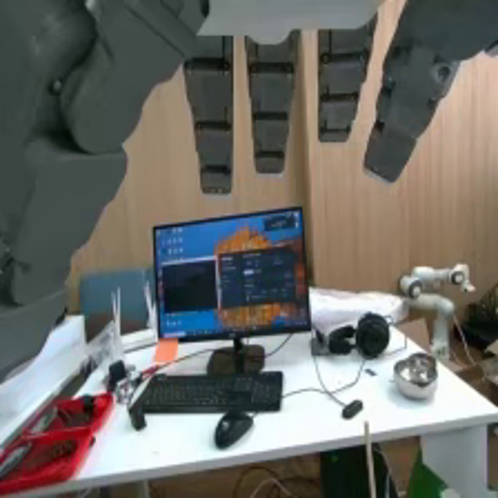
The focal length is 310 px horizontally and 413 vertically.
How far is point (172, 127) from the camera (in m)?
2.699
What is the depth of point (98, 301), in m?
2.457
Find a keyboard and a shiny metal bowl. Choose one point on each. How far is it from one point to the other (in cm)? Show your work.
Keyboard: pixel (238, 392), depth ≈ 90.5 cm
Shiny metal bowl: pixel (416, 376), depth ≈ 81.1 cm
Gap in the image plane ≈ 48.5 cm
Depth gap = 90.5 − 81.1 = 9.4 cm
Total distance = √(gap in the image plane² + depth gap²) = √(48.5² + 9.4²) = 49.4 cm
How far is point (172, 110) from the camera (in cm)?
268.8
